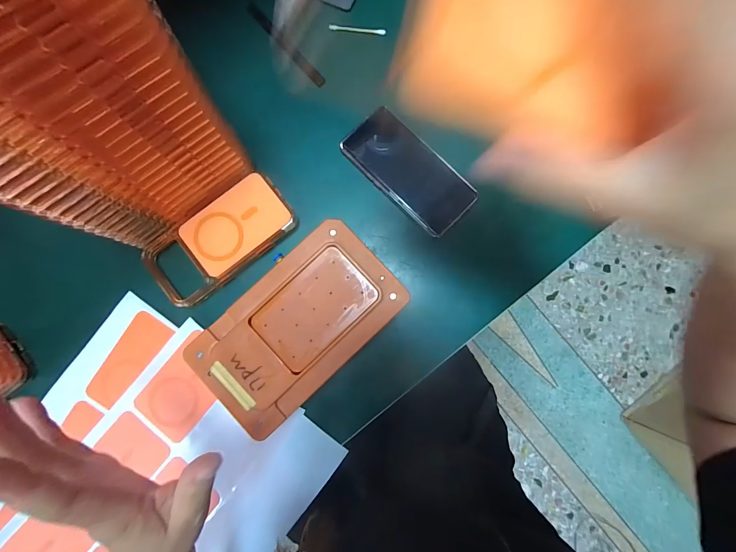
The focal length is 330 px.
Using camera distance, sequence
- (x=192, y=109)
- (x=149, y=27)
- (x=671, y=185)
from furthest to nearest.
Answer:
(x=192, y=109), (x=149, y=27), (x=671, y=185)

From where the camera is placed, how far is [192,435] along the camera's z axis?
356mm

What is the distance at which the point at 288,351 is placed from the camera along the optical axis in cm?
30.5

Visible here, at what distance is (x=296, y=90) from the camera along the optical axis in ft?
1.349

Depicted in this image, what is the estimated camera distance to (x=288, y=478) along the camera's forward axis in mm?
355

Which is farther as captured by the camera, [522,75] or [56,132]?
[56,132]

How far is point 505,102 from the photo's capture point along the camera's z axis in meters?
0.137

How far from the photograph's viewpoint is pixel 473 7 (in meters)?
0.121

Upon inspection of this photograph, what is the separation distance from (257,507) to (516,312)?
3.321 ft

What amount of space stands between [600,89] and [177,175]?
32.4cm

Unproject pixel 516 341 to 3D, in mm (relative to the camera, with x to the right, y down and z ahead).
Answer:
(517, 227, 1132)

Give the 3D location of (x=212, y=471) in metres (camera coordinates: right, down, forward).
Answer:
(-0.089, 0.111, 0.186)

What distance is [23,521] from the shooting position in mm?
349

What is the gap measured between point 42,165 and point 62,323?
273mm

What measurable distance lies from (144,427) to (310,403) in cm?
18.2

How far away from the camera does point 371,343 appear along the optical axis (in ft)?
1.238

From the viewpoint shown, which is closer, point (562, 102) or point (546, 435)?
point (562, 102)

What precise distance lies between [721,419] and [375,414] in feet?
0.935

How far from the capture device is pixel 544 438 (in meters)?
1.113

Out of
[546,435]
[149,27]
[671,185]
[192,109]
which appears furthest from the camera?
[546,435]

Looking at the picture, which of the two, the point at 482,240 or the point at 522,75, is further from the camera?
the point at 482,240

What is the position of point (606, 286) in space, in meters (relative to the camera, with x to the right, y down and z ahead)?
(0.828, 0.038, 1.129)

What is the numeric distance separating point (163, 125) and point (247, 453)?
330 millimetres
